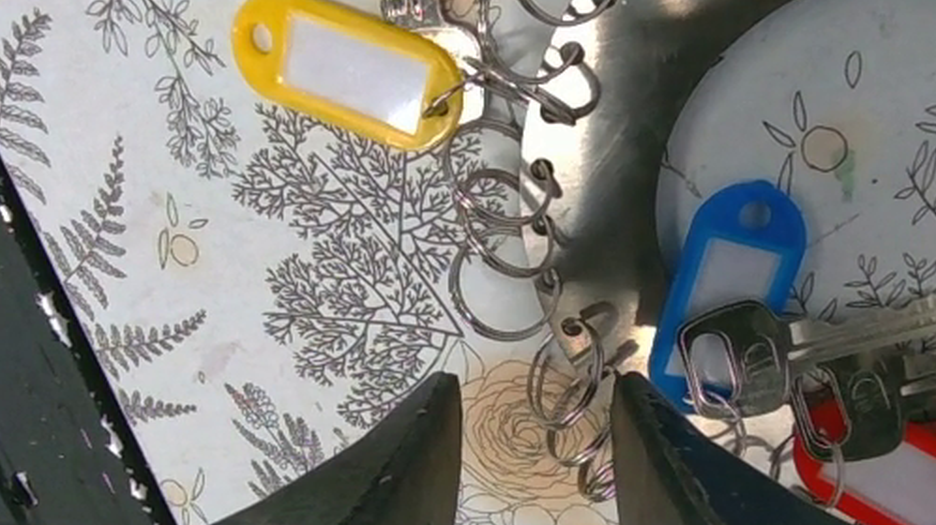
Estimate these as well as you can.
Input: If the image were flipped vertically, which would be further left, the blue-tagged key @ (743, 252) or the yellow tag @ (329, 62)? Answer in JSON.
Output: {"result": "the yellow tag"}
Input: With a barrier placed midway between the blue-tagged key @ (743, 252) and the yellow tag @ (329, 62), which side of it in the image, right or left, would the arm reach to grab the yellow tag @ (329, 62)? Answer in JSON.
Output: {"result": "left"}
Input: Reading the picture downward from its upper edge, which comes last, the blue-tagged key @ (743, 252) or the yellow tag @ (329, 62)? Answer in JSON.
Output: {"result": "the blue-tagged key"}
